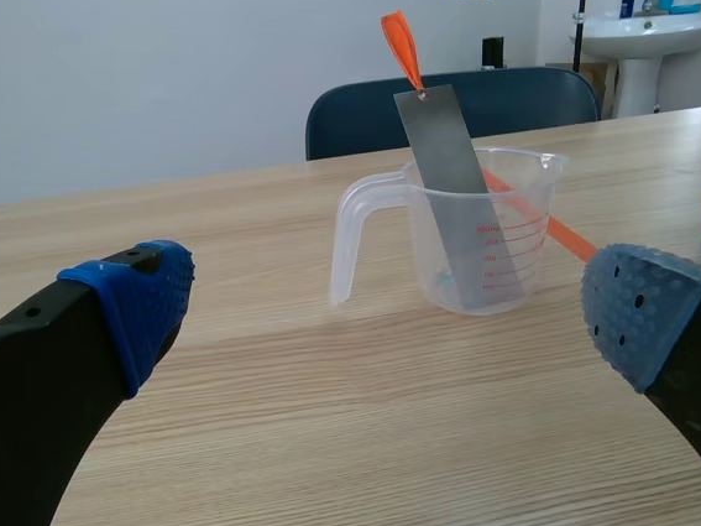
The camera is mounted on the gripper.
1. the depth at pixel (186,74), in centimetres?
About 111.9 cm.
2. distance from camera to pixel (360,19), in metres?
It's about 1.470 m away.
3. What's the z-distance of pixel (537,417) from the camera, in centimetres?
Estimated at 22.7 cm.
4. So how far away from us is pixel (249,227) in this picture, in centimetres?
Depth: 47.0 cm.
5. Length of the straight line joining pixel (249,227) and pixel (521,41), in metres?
Best guess: 2.327 m.
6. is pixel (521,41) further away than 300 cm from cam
No
